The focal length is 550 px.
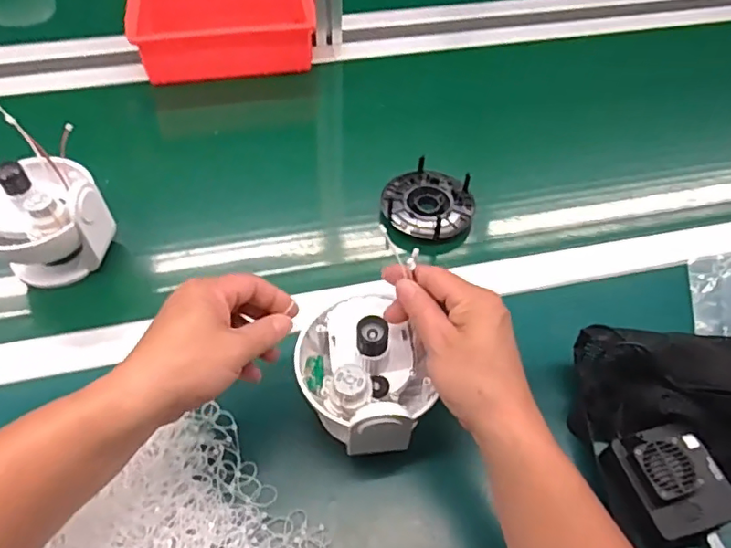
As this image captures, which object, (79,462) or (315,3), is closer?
(79,462)

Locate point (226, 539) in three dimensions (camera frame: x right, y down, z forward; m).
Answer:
(-0.100, 0.190, 0.396)

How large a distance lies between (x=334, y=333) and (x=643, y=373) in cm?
25.0

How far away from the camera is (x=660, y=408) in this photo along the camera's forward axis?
432mm

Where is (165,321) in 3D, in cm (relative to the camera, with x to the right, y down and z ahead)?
(-12.7, 3.1, 35.3)

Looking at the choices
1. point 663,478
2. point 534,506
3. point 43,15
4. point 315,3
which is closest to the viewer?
point 534,506

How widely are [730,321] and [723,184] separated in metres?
0.261

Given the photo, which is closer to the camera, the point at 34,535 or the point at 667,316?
the point at 34,535

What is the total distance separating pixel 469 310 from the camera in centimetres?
36.9

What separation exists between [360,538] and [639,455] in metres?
0.217

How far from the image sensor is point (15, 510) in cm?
29.2

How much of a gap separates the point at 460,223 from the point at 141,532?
40.7 centimetres

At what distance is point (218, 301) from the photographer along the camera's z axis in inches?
14.73

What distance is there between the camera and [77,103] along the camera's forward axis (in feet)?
2.488

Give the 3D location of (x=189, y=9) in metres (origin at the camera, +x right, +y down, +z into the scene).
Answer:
(-0.258, -0.387, 0.811)

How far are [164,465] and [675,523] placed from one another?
375 millimetres

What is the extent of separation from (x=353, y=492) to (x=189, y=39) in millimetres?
590

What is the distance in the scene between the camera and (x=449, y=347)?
0.367 m

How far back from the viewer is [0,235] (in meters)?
0.513

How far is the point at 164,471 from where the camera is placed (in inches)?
16.48

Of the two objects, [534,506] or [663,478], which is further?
[663,478]

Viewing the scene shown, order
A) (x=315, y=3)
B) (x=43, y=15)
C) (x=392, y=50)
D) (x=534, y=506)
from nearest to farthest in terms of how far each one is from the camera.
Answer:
(x=534, y=506)
(x=315, y=3)
(x=392, y=50)
(x=43, y=15)

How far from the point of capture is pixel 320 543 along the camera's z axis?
41.1cm
